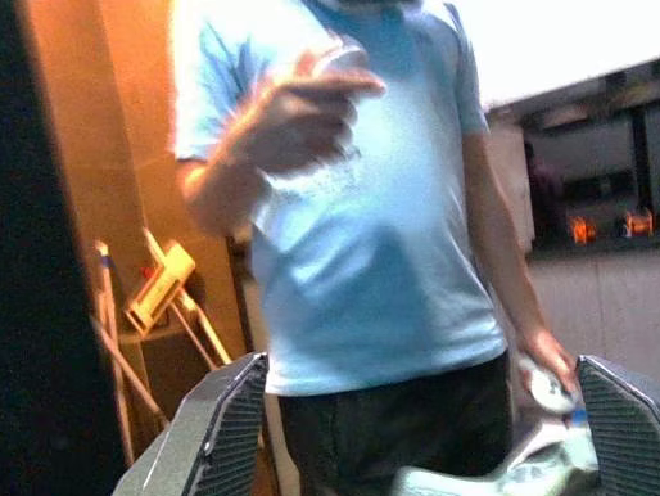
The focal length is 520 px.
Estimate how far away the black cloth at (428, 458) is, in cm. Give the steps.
Actual size ≈ 30.4 cm
Edge pixels: (301, 482), (509, 443)
Size in pixels = √((509 − 301)² + (482 − 443)²) = 212 px
Depth = focal length × actual size ÷ size in pixels = 520 × 30.4 ÷ 212 = 74.6 cm
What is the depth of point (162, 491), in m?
0.07
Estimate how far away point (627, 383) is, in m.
0.10
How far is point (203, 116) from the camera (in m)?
0.64
